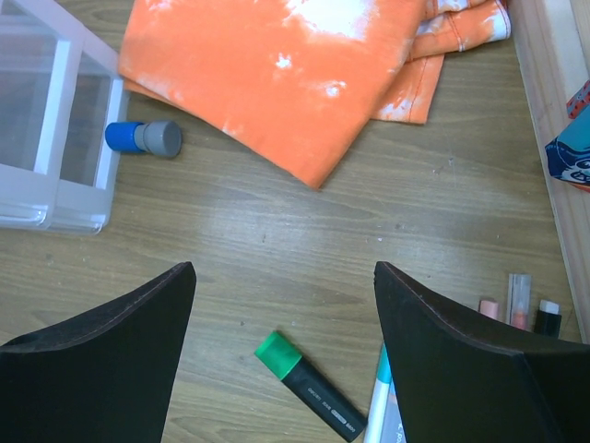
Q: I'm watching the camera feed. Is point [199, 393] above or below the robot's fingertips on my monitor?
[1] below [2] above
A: 1
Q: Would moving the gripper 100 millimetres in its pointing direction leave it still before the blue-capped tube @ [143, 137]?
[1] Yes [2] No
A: 1
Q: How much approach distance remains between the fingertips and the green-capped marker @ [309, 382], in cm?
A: 0.8 centimetres
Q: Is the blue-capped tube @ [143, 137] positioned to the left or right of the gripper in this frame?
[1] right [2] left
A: 2
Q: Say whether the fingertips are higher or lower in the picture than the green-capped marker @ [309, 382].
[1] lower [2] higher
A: 2
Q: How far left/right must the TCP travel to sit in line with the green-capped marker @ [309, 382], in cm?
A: right: 1.6 centimetres
